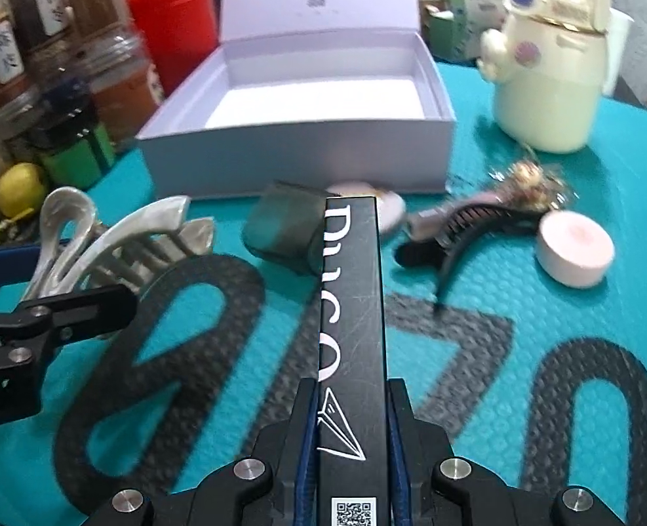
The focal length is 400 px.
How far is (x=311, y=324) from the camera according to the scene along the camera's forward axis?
206mm

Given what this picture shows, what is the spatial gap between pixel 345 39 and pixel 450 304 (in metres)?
0.326

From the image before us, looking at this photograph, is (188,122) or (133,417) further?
(188,122)

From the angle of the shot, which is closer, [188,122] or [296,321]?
[296,321]

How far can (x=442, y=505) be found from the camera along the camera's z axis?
0.213ft

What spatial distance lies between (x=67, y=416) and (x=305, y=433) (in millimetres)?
169

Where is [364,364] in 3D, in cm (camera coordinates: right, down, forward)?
(1.1, 2.7, 10.3)

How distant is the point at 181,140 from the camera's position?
256 mm

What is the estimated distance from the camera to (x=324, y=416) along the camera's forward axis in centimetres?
9.4

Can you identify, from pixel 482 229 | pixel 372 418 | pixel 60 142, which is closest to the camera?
pixel 372 418

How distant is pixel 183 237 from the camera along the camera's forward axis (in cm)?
14.9

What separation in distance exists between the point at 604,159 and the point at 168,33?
17.61 inches

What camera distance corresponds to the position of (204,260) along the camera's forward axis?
0.812 ft

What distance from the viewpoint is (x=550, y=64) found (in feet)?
0.782

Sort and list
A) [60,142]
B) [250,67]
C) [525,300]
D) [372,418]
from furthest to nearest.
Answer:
[250,67] > [60,142] > [525,300] > [372,418]

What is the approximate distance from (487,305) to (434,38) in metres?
0.405

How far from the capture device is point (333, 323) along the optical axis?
0.112 m

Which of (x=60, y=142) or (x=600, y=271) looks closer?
(x=600, y=271)

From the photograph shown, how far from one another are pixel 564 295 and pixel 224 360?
19.1 centimetres

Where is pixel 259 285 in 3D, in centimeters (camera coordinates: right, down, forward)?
(-3.6, 1.3, 22.8)

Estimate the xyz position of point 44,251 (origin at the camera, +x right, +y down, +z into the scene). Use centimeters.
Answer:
(-12.9, -0.7, 15.4)

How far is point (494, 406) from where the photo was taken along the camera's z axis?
0.164 metres

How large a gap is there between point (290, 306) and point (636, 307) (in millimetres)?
207
